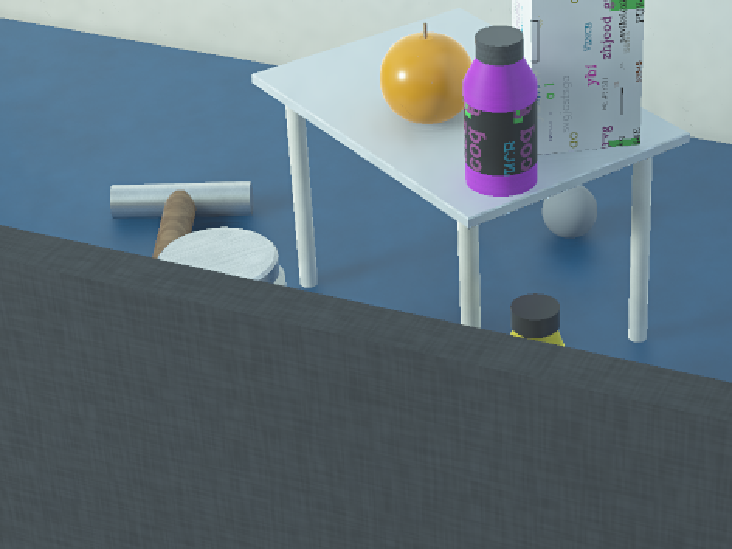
Of the bottle located at x=500, y=115 and the ball located at x=569, y=213, the shallower in depth is the bottle.
Of the point at x=661, y=176 and the point at x=459, y=227, the one in front from the camera's view is the point at x=459, y=227.
The distance from the ball located at x=569, y=213 to the point at x=476, y=106 is 1.0 feet.
